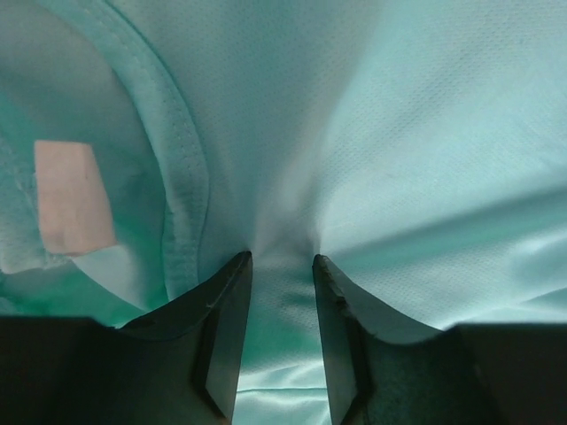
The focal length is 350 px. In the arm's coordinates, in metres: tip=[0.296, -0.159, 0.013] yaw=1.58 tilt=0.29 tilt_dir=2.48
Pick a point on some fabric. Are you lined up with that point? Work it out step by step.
Fabric: at (384, 136)
Spot straight below the gripper: (280, 260)
Offset right in the image ≈ 0.037 m
Offset up in the image ≈ 0.055 m
Image right, in the arm's axes = (cos(yaw), sin(yaw)) = (cos(1.58), sin(1.58)) = (-0.009, 1.000)
Image up, in the arm's axes = (-sin(yaw), cos(yaw)) = (-1.000, -0.009)
Move = offset right * image right + offset up * image up = 0.037 * (-0.009, 1.000) + 0.055 * (-1.000, -0.009) = (-0.055, 0.037) m
Target = tip + move = (0.296, -0.159) + (-0.055, 0.037) = (0.241, -0.122) m
Length of the move = sqrt((-0.055)^2 + 0.037^2) = 0.066 m
Lined up (within 0.02 m)? 0.066 >= 0.02, so no
